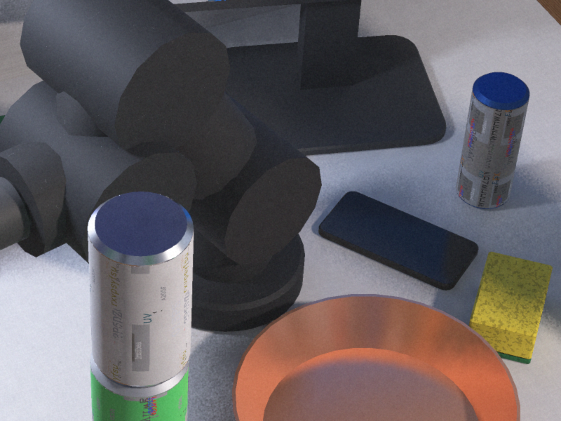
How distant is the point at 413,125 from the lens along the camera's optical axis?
5.763 ft

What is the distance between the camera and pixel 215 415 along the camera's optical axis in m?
1.487

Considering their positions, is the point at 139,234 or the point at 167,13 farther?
the point at 167,13

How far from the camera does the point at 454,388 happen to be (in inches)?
59.72

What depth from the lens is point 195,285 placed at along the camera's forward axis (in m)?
1.546

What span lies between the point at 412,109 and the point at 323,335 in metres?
0.336

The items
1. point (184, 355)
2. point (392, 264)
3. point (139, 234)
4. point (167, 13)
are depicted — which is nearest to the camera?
point (139, 234)

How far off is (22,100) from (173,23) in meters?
0.147

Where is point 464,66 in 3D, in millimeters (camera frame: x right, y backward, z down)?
(194, -1846, -152)

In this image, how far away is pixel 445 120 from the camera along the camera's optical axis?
70.11 inches

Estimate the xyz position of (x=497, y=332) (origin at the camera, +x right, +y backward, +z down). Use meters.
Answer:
(0.190, -1.529, 0.106)

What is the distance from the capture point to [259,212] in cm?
147.2

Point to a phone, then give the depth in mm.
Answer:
(399, 240), 1640 mm

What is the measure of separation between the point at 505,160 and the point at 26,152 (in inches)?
20.55

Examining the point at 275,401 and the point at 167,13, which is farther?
the point at 275,401

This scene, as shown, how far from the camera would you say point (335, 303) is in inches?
60.28

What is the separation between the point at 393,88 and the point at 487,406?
1.412ft

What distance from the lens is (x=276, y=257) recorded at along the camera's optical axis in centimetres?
157.7
